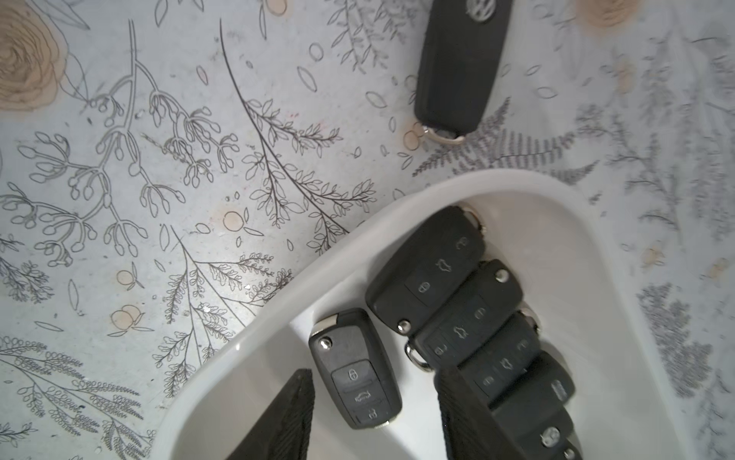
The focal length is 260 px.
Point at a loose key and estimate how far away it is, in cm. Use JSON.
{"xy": [461, 63], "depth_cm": 11.0}
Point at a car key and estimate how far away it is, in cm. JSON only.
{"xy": [355, 368], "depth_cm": 13.0}
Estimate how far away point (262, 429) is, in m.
0.07
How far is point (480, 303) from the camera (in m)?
0.13
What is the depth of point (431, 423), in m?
0.08
